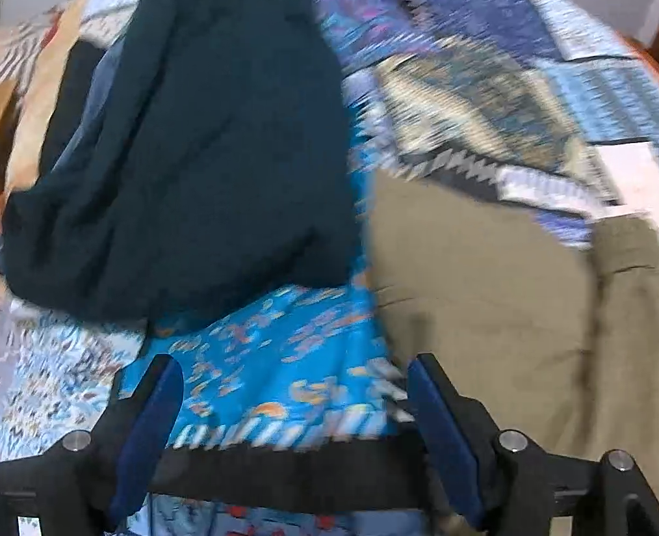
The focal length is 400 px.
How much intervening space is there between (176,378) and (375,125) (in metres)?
0.218

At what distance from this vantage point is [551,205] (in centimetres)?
25.1

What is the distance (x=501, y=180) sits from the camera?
246 millimetres

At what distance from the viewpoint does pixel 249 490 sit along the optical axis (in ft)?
0.489

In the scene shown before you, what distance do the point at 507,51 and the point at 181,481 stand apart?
1.704 feet

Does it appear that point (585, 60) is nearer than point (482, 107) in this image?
No

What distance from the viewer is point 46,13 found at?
0.525 metres

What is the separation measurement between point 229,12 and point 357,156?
19.2 centimetres

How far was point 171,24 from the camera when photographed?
26.2 cm

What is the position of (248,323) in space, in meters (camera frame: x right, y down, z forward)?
(-0.050, 0.034, 0.242)

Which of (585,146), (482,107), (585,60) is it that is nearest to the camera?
(482,107)

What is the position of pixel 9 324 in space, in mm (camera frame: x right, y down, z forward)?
(-284, 54, 271)

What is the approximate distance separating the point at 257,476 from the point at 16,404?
202 mm

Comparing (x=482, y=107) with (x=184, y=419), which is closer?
(x=184, y=419)

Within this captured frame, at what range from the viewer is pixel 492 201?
0.785ft

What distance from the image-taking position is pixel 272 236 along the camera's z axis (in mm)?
227

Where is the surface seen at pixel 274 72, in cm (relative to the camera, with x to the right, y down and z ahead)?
(-4.2, -15.9, 29.5)

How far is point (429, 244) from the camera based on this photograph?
0.175 metres

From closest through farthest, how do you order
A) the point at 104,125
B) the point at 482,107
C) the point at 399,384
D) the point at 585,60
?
the point at 399,384 < the point at 104,125 < the point at 482,107 < the point at 585,60

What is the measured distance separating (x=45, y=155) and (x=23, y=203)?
10.0cm

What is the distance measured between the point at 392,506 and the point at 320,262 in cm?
13.7

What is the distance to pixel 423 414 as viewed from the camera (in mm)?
101

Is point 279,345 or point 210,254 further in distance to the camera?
point 210,254
